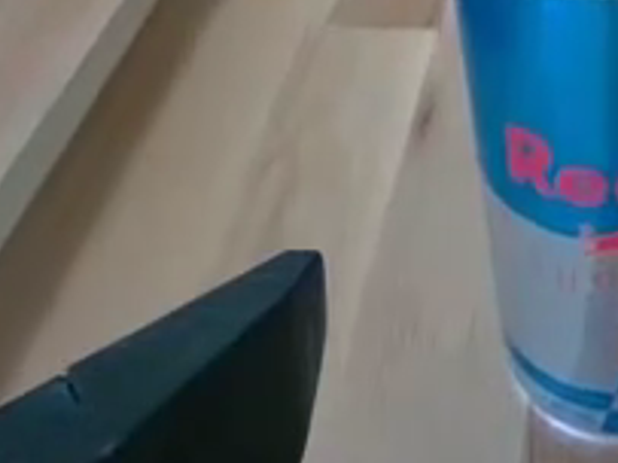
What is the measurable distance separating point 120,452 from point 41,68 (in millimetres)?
205

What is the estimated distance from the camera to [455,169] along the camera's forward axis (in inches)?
10.67

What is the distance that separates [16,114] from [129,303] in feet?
0.174

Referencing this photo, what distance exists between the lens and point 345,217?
26.8cm

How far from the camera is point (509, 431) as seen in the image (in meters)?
0.215

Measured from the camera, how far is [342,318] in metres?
0.246

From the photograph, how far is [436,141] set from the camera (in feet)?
0.919

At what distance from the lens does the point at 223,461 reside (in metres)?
0.086

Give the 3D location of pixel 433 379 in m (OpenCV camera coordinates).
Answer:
(0.029, 0.033, 0.229)

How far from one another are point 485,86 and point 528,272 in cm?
4.1

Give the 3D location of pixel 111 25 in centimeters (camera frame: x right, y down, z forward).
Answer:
(-5.0, -5.5, 27.3)

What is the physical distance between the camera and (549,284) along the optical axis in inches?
6.90

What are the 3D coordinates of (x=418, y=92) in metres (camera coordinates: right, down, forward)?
(0.033, -0.041, 0.295)

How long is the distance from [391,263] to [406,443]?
2.00 inches

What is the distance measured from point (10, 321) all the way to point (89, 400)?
0.200 metres

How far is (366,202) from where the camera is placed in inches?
10.64

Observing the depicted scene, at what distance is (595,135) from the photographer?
14.3cm
